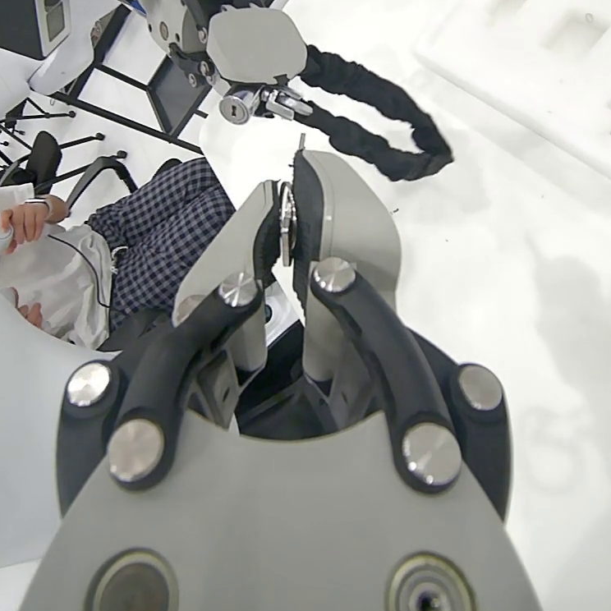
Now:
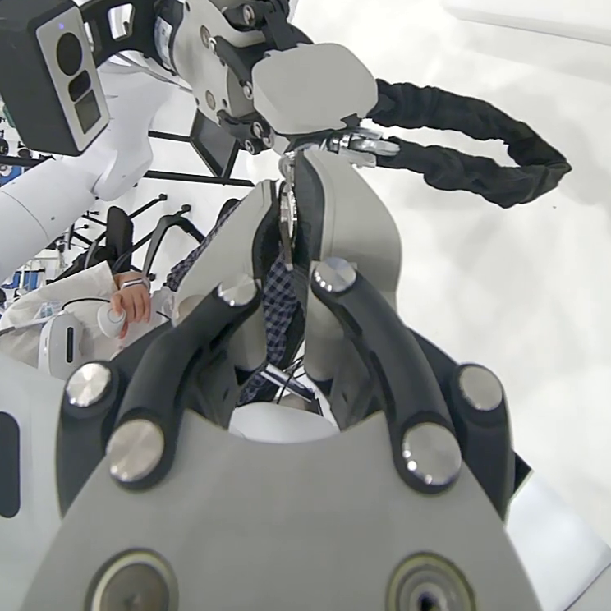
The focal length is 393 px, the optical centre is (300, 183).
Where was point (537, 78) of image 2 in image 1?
[466, 133]
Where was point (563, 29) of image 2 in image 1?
[495, 102]
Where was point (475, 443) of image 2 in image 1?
on the gripper
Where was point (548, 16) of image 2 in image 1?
[488, 88]
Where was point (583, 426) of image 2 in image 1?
hidden
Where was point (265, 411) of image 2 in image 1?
hidden
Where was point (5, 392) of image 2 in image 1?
out of view
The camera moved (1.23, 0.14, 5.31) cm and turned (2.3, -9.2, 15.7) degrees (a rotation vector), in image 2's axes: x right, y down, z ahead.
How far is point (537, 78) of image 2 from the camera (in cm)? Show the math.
Same point in image 1: (466, 133)
Lens distortion: too large to triangulate
Depth ≈ 39.3 cm
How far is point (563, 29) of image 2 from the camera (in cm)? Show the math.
Same point in image 1: (495, 102)
Lens distortion: too large to triangulate
Depth ≈ 34.9 cm
